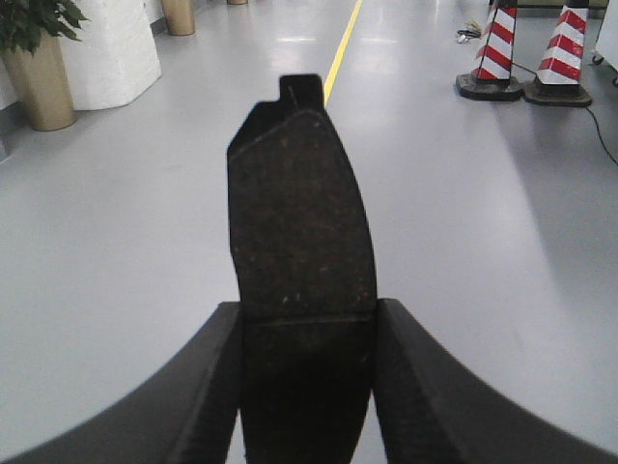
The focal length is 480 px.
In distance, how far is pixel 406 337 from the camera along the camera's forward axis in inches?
4.12

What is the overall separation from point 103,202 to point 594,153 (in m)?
2.33

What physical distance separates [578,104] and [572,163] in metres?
0.76

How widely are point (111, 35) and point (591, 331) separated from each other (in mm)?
2737

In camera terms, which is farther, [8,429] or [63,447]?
[8,429]

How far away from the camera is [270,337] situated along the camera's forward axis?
4.91 inches

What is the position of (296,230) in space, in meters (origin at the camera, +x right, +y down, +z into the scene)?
(-0.003, 0.004, 0.124)

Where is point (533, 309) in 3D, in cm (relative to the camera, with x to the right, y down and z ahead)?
(71.0, 29.5, 151.0)

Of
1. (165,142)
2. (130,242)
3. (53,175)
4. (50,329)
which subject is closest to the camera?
(50,329)

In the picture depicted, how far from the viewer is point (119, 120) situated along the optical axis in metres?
2.80

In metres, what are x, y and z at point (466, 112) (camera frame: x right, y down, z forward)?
(0.930, -0.608, 2.801)

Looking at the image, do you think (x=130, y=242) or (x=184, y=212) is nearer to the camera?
(x=130, y=242)

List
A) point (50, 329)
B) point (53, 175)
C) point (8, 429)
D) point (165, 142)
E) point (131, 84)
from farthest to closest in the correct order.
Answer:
point (131, 84)
point (165, 142)
point (53, 175)
point (50, 329)
point (8, 429)

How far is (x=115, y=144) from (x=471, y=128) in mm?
1924

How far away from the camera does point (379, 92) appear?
3096mm

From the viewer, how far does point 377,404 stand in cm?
12.4

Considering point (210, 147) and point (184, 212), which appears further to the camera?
point (210, 147)

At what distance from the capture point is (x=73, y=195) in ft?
6.93

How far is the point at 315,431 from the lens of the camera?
12.9cm

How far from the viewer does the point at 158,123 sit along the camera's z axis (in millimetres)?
2758

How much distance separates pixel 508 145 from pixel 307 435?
2.57 m

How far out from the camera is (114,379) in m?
1.31

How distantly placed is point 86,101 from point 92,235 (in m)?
1.37
